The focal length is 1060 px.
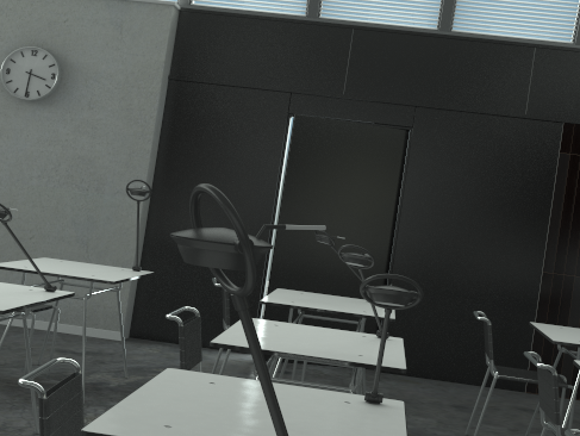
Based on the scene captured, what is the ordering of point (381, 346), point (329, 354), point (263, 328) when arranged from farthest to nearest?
point (263, 328) > point (329, 354) > point (381, 346)

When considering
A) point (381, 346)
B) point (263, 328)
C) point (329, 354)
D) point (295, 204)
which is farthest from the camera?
point (295, 204)

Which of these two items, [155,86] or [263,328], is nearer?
[263,328]

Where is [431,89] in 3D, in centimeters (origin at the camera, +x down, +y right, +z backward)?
(-95, 105, -779)

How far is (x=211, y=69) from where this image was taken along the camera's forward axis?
795cm

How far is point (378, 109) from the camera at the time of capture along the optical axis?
7845 mm

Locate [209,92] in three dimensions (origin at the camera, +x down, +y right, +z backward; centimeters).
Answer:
(-95, -61, -797)

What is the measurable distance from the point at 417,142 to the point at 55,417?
5573mm

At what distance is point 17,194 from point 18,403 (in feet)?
9.23

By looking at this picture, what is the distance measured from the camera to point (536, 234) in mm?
7739

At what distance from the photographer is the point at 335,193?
25.5 feet

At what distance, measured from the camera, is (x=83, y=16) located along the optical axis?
25.7ft

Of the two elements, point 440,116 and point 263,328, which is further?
point 440,116

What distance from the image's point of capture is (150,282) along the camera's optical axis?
8.01 meters

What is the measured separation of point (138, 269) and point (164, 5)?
2418mm

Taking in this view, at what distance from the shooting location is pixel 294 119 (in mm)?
7662

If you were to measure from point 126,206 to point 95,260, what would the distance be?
1.51 feet

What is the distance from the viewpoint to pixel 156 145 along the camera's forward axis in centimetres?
794

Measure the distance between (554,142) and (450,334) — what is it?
1.59 meters

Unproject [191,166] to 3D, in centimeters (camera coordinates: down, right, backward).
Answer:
(-39, -75, -797)

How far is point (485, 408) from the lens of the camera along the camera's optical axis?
557 centimetres

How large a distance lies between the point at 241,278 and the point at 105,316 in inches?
41.0
